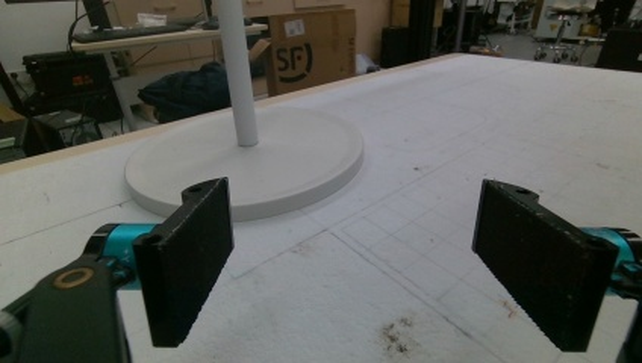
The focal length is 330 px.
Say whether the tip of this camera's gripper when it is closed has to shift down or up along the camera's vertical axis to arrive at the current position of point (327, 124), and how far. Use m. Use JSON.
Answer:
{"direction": "up", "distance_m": 0.065}

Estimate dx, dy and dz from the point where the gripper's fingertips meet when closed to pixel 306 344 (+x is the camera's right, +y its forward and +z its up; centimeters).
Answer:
(-1.6, 2.8, -6.4)

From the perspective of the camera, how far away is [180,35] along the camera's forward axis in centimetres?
141.2

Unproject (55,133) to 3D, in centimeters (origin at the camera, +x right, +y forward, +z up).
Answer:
(-113.5, 139.5, 20.2)

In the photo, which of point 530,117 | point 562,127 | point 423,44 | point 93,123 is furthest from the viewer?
point 423,44

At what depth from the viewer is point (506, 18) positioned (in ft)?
11.99

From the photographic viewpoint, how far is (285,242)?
7.91 inches

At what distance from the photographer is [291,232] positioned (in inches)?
8.26

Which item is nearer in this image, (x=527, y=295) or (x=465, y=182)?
(x=527, y=295)

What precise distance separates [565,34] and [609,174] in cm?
402.0

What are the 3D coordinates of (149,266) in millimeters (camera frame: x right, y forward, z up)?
(-35, 67, -18)

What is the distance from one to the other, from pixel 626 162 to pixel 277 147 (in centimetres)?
29.4

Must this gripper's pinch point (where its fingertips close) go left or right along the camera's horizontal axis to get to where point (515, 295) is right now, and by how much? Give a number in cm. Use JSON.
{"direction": "right", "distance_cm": 4.1}

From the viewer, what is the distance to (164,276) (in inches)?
2.67

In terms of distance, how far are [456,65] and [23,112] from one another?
2.64 metres

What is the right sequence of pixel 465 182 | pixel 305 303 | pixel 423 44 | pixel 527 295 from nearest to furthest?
pixel 527 295 → pixel 305 303 → pixel 465 182 → pixel 423 44

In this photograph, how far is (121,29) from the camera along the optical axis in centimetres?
150.5

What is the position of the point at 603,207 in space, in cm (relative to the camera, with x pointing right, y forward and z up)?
(19.0, 21.8, -1.8)

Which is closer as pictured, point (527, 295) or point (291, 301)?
point (527, 295)

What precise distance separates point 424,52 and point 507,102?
1898 mm

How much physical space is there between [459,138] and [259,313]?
0.868 ft

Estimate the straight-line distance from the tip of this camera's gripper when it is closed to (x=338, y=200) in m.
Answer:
0.13

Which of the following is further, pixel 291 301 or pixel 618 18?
pixel 618 18

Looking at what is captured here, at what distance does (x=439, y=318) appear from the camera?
5.85 inches

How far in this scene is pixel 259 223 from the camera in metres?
0.22

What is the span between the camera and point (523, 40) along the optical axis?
3.60 m

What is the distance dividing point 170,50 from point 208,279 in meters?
2.33
